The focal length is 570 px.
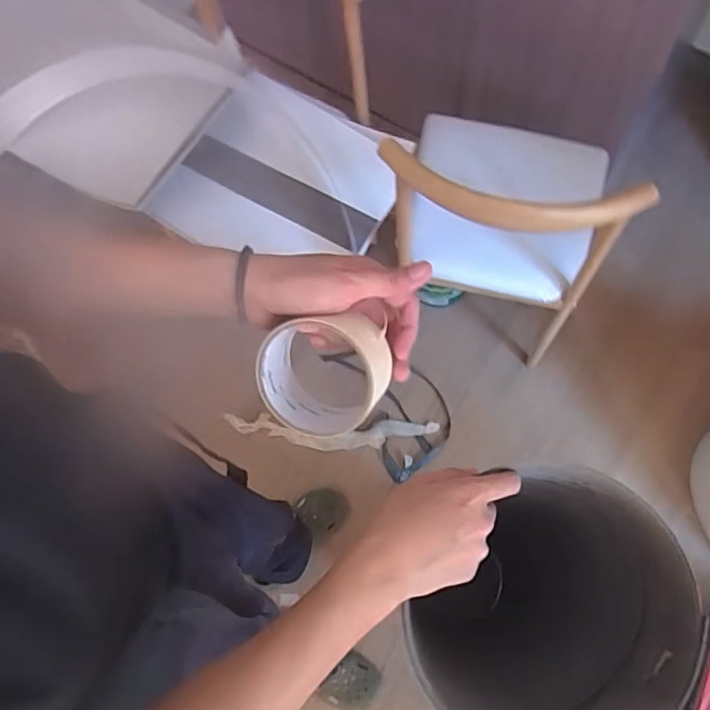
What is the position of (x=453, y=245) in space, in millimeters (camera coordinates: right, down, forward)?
(190, -196, 1079)

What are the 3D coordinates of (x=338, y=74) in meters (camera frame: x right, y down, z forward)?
(-0.033, -0.784, 1.761)

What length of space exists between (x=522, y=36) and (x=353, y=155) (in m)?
0.681

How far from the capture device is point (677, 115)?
1692 millimetres

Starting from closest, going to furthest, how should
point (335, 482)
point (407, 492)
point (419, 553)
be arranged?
point (419, 553) < point (407, 492) < point (335, 482)

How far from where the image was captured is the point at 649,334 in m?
1.426

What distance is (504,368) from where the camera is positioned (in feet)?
4.757

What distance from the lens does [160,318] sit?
141.6 centimetres

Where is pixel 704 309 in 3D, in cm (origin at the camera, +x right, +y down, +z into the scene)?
(92.3, -11.4, 143.3)

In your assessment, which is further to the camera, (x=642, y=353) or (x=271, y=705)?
(x=642, y=353)

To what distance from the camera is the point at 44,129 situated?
4.052 feet

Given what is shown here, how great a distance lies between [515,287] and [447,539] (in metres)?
0.787

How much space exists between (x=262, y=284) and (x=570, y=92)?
1.533m

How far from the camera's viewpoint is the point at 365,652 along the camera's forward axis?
3.944ft

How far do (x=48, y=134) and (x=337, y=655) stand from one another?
1218 millimetres

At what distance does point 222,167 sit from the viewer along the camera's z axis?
3.917ft

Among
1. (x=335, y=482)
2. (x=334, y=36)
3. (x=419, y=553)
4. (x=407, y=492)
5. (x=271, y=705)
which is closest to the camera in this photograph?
(x=271, y=705)

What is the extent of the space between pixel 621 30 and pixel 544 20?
18.6cm

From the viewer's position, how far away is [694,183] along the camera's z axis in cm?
167.3

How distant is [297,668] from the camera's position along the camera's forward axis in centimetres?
32.9

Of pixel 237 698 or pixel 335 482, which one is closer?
pixel 237 698

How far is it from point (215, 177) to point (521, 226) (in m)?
0.660

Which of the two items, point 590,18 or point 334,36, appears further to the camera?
point 334,36
